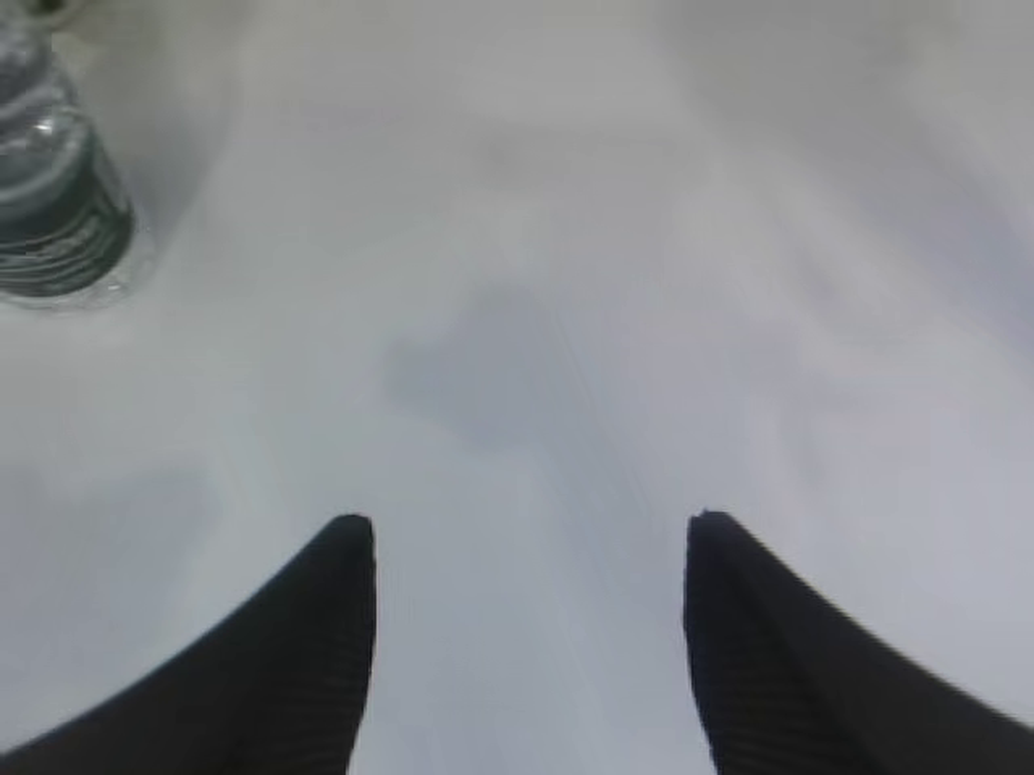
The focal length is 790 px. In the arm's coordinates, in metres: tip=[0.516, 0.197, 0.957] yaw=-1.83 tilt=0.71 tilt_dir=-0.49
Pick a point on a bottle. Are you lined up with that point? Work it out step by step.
Bottle: pixel (70, 257)
Going straight down, the gripper lands at: (425, 600)
Offset right in the picture ~ -0.123 m
Offset up in the picture ~ 0.104 m
Picture right, in the arm's axes = (cos(yaw), sin(yaw)) = (cos(-1.83), sin(-1.83)) = (-0.256, -0.967)
Picture up, in the arm's axes = (-sin(yaw), cos(yaw)) = (0.967, -0.256)
Move = offset right * picture right + offset up * picture up = -0.123 * (-0.256, -0.967) + 0.104 * (0.967, -0.256) = (0.132, 0.092) m
Goal = tip + move = (0.516, 0.197) + (0.132, 0.092) = (0.648, 0.289) m
Length of the move = sqrt(0.132**2 + 0.092**2) = 0.161 m
Lined up (within 0.02 m)? 0.161 >= 0.02, so no
